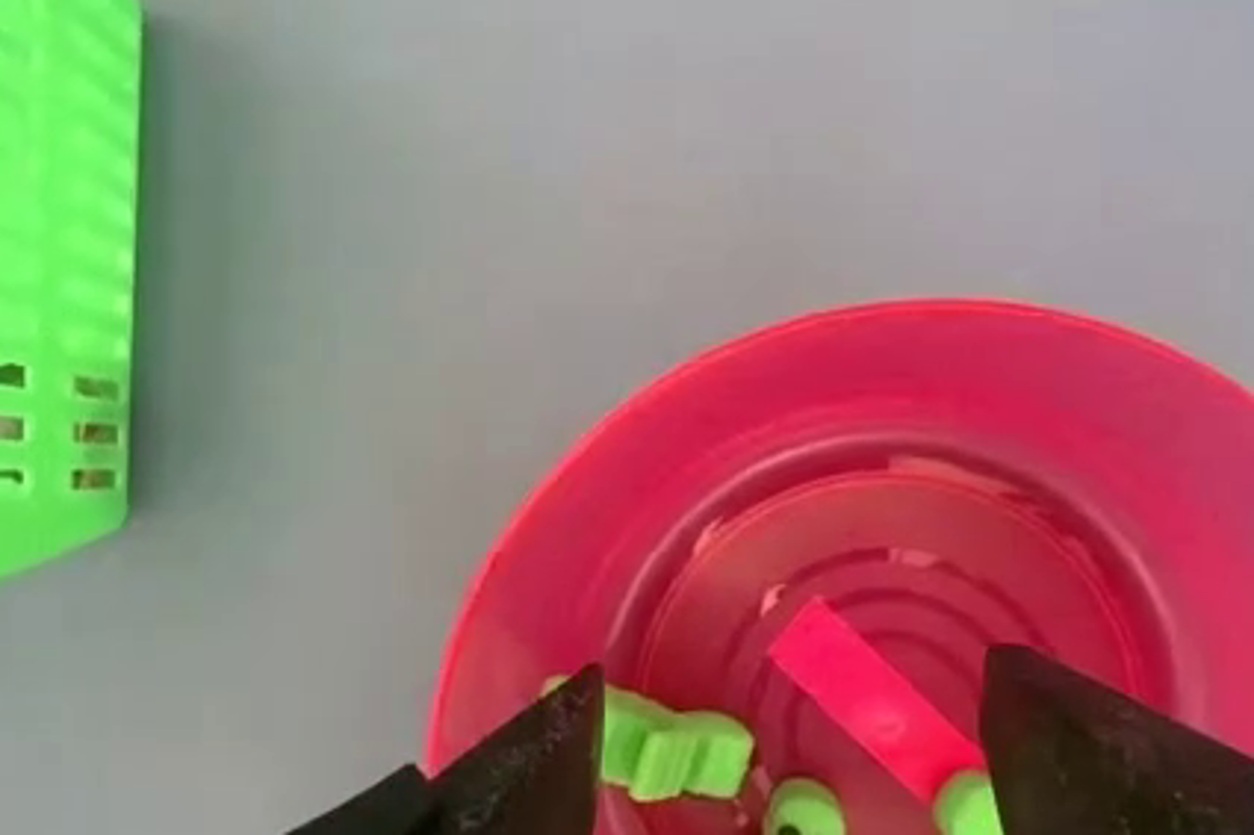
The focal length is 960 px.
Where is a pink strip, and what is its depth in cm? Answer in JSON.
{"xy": [824, 653], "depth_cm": 14.9}
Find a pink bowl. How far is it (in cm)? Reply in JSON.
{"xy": [960, 467], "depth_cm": 14.3}
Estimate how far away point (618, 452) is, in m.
0.11
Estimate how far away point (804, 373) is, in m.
0.12
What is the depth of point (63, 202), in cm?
13.4
